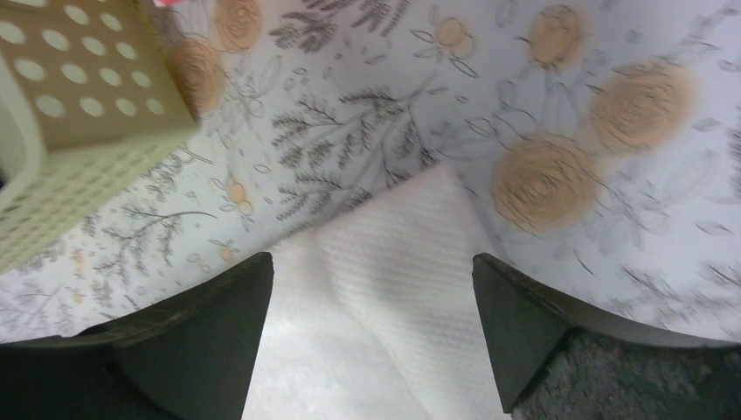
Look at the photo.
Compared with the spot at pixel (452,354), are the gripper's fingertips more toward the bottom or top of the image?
The gripper's fingertips are nearer the top of the image than the spot at pixel (452,354).

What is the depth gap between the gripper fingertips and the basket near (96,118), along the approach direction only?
About 4.6 centimeters, forward only.

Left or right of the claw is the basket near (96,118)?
Left.

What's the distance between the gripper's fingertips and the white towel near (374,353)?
7.1 centimeters away.

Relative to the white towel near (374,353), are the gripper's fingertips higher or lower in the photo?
In the photo, the gripper's fingertips appear higher than the white towel near (374,353).

